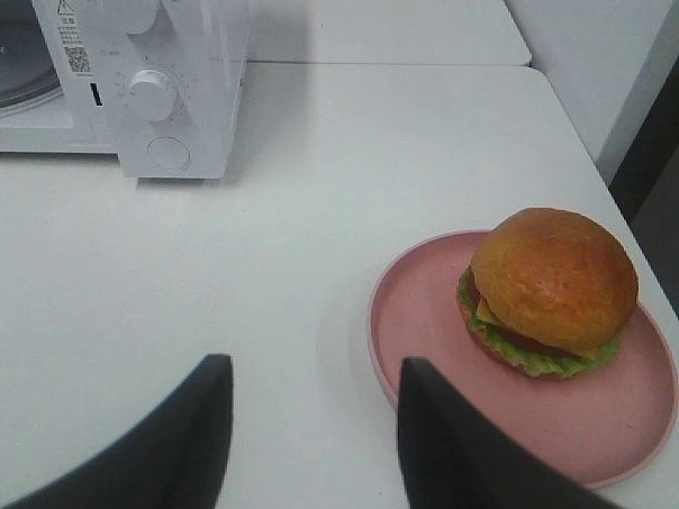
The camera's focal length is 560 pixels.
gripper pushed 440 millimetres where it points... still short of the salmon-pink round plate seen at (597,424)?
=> No.
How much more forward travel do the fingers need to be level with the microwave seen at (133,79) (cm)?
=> About 35.7 centimetres.
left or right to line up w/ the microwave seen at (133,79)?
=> Left.
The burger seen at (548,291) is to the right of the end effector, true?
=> Yes.
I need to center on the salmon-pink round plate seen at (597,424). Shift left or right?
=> Right.
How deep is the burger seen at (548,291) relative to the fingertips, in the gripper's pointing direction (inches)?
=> About 8.2 inches.
